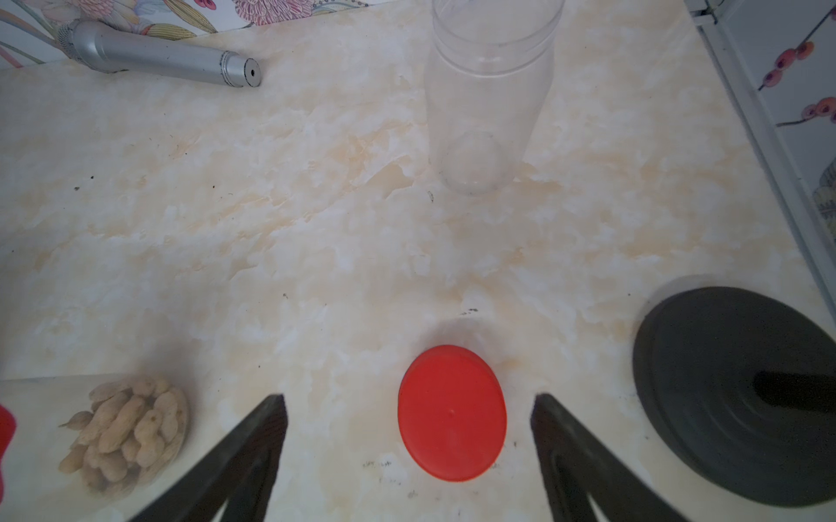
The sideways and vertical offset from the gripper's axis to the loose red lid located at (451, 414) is 2.5 centimetres right and 7.3 centimetres down.
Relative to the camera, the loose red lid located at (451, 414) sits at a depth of 17.6 centimetres.
